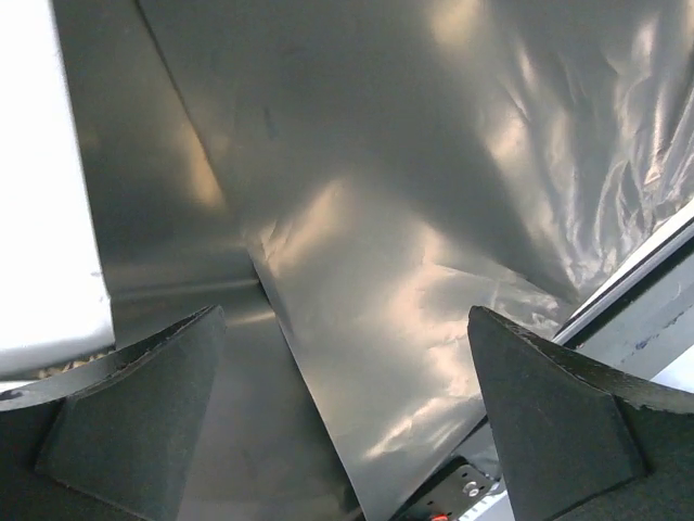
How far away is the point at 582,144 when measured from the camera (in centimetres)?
25.0

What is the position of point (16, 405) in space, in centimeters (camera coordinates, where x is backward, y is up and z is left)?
(-6.6, -2.1, 5.2)

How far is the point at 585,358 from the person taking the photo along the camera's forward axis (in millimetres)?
96

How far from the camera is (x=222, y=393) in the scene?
24.9cm

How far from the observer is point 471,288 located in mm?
278

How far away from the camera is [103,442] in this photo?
7.7cm

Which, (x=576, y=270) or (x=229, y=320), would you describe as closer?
(x=229, y=320)

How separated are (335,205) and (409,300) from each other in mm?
84

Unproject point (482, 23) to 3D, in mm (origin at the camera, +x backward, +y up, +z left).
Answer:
(-192, 111, -60)

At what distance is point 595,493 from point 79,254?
199 millimetres

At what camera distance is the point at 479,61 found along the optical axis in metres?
0.201

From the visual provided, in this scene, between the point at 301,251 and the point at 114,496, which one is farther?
the point at 301,251

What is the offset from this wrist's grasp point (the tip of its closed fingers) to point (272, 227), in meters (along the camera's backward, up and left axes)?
(-0.058, 0.037, 0.036)

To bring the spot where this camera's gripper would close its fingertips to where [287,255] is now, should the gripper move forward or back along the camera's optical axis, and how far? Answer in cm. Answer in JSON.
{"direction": "forward", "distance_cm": 6.9}

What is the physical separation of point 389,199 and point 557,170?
11.0cm

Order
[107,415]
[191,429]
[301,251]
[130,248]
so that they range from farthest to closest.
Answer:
[301,251] → [130,248] → [191,429] → [107,415]

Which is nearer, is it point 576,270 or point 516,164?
point 516,164

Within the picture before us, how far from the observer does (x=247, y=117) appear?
17.9 cm

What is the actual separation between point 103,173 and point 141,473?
0.416 ft

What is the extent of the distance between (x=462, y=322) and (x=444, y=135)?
0.437 ft

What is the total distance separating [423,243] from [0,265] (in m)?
0.201

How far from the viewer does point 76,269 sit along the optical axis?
0.608 ft

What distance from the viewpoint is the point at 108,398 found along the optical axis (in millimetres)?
79

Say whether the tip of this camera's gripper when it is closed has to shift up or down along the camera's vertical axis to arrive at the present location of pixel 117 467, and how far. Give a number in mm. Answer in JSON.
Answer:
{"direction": "down", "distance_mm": 22}

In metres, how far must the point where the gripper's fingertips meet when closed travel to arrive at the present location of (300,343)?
0.108

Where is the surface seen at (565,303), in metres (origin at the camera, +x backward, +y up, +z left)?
(-0.323, -0.027, -0.165)

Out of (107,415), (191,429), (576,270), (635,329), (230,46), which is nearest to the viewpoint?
(107,415)
